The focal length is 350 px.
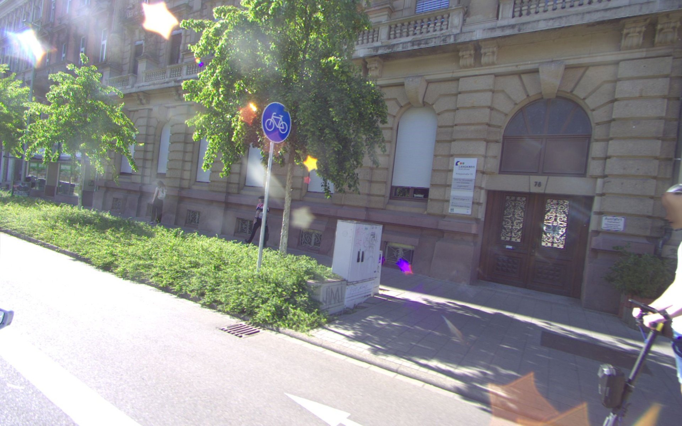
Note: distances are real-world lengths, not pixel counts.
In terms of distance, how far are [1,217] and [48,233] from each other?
11.0ft

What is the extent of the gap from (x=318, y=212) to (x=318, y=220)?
327 mm

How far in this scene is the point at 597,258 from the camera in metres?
8.10

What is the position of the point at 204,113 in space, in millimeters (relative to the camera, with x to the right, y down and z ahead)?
(-2769, -2118, 7053)

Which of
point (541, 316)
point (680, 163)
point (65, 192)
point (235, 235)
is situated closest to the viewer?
point (541, 316)

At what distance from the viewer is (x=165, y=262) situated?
667 centimetres

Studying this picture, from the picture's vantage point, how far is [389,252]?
36.0 ft

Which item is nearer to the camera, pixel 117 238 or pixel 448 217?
pixel 117 238

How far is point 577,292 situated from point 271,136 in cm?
818

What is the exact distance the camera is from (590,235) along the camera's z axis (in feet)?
27.2

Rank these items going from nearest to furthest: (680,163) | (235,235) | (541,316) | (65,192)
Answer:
(541,316) < (680,163) < (235,235) < (65,192)

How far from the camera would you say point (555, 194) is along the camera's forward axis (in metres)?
8.81

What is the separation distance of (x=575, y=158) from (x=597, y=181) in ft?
2.57

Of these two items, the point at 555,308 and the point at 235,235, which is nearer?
the point at 555,308

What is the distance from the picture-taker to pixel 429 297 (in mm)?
7501

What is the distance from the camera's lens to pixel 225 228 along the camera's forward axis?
48.0 feet

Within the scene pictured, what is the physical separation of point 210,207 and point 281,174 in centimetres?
430

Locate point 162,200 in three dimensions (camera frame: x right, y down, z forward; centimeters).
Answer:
(-816, -95, 1585)

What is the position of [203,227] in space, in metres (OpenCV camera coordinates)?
(-6.15, 0.20, 15.43)

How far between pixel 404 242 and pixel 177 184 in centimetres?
1156

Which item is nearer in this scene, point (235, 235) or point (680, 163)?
point (680, 163)

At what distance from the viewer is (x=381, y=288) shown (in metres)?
7.88

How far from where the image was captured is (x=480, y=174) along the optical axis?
937 centimetres
